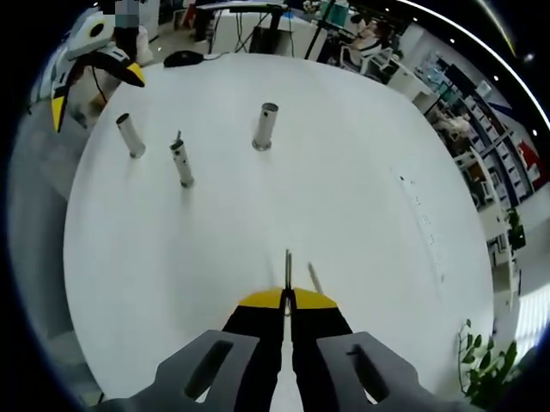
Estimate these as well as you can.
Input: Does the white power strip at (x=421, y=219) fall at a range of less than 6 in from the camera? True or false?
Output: False
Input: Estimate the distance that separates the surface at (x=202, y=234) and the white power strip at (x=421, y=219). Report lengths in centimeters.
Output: Around 36.1 cm.
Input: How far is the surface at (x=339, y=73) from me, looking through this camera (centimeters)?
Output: About 46.5 cm.
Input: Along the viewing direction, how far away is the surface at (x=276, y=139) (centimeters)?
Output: Somewhere near 25.0 cm.
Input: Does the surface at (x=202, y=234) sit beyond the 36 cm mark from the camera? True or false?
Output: False
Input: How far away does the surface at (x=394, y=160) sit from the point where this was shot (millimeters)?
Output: Somewhere near 322 mm.
